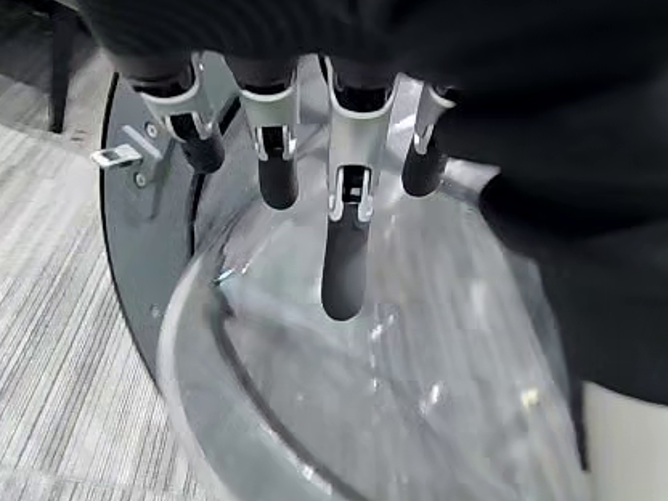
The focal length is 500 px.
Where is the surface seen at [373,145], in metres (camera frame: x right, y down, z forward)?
(0.012, -0.031, 0.150)

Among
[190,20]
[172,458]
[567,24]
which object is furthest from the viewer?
[172,458]

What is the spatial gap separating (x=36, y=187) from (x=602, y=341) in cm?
84.1

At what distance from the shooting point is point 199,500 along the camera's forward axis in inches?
22.26

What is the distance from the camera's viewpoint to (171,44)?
84mm

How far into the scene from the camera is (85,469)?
527 millimetres

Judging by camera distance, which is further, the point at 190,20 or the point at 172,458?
the point at 172,458

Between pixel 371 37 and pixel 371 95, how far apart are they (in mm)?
53

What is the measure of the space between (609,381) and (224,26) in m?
0.080

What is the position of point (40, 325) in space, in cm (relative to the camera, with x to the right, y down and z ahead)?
(-36.1, 9.3, 61.4)

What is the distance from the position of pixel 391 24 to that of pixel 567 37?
22 millimetres

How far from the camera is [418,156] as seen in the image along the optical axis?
167 mm

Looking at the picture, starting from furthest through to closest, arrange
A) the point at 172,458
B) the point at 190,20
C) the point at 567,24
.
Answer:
the point at 172,458
the point at 190,20
the point at 567,24

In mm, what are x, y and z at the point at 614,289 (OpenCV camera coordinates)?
(37, 5, 66)

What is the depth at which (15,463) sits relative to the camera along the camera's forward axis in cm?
50.0

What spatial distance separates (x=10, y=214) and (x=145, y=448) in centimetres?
38.3

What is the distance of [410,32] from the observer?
0.066 meters

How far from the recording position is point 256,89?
0.436 ft

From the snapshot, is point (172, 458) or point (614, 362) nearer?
point (614, 362)

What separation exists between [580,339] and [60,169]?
0.871 metres

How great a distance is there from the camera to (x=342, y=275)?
199mm

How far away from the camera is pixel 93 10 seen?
0.260 ft

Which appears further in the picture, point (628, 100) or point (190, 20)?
point (190, 20)
